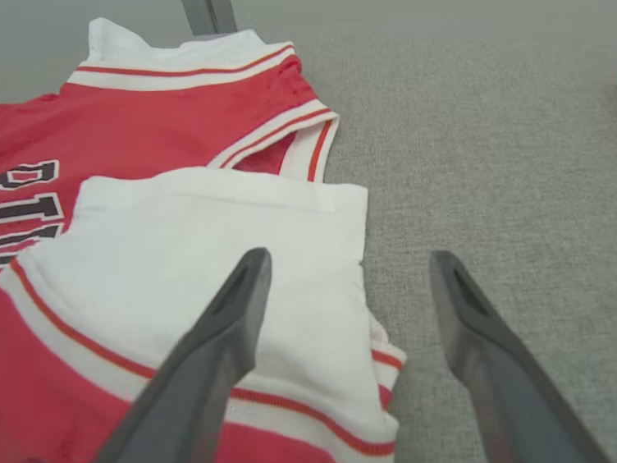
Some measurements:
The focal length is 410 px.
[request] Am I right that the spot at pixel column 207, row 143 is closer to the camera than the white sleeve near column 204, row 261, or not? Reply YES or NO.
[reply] NO.
